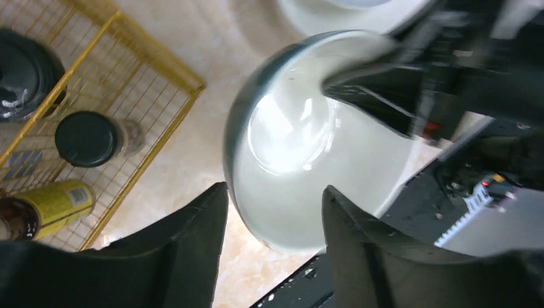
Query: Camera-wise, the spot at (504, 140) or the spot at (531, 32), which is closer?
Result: The spot at (531, 32)
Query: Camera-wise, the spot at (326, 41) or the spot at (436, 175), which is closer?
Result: The spot at (326, 41)
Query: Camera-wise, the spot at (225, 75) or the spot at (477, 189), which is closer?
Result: The spot at (225, 75)
